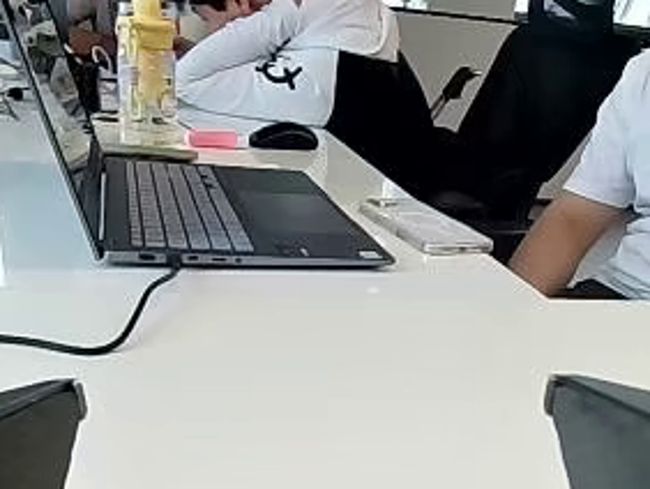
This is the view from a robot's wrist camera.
Give an estimate of the distance between the open laptop at pixel <178, 199> and the spot at <164, 61>. Answer: 30.7 centimetres
what depth is the spot at <139, 268> at Answer: 53.3 centimetres
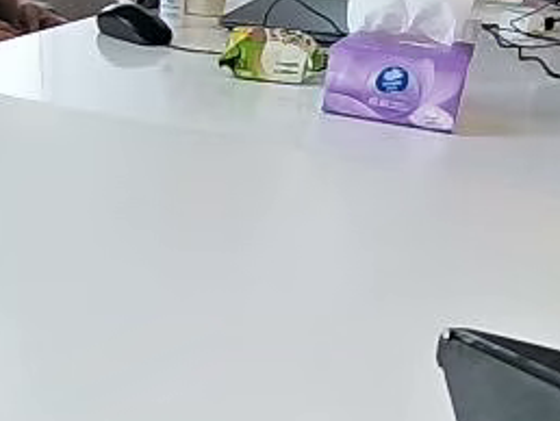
Give an estimate of the distance between the purple tissue box at pixel <398, 83> and the spot at <446, 370>. Answer: 52.7 centimetres
what depth is the spot at <420, 118> at Answer: 60.5 centimetres
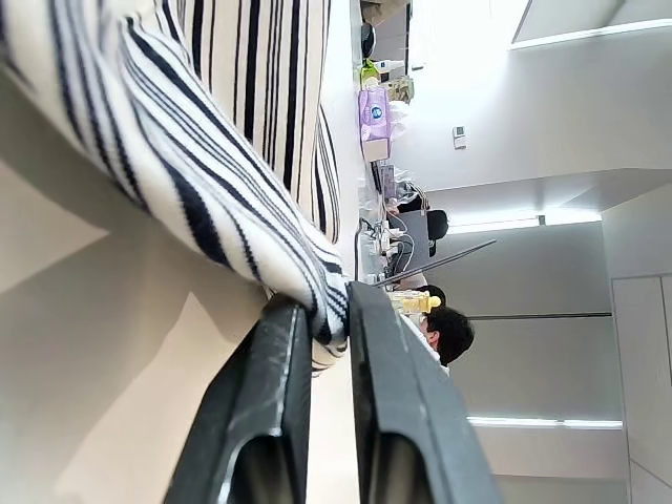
Give an estimate of the distance between the spot at <194, 130> and the fabric at pixel <316, 285>. Answer: 5.1 centimetres
what depth is the spot at <145, 427> at Answer: 9.6 centimetres
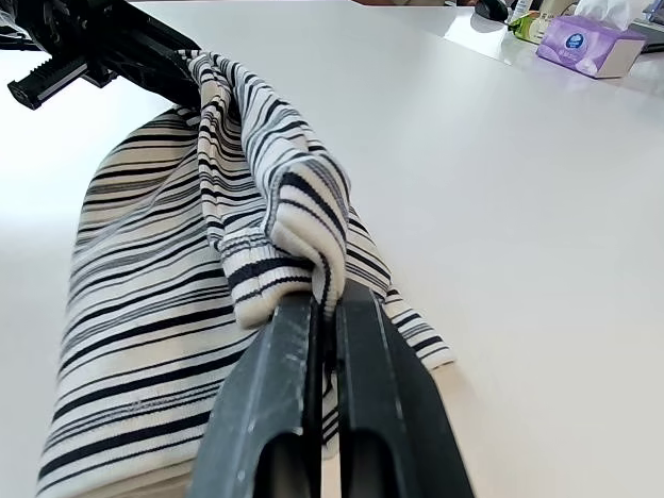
Give an estimate of the distance between the tissue box at pixel <591, 44> and the spot at <102, 178>. Answer: 71.9 centimetres
what depth is the spot at <163, 87> at Answer: 18.9 centimetres
